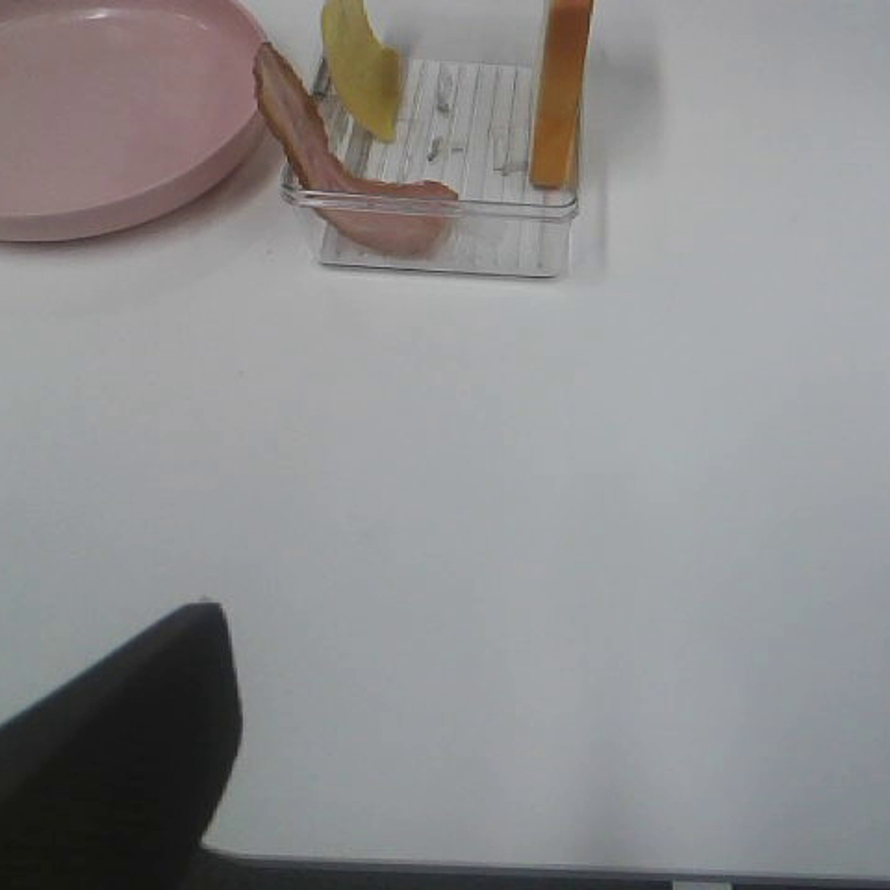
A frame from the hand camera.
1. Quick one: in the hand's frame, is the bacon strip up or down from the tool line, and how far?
up: 1.9 in
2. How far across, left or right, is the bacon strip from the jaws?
left: 4.7 in
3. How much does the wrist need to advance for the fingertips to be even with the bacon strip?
about 13.1 in
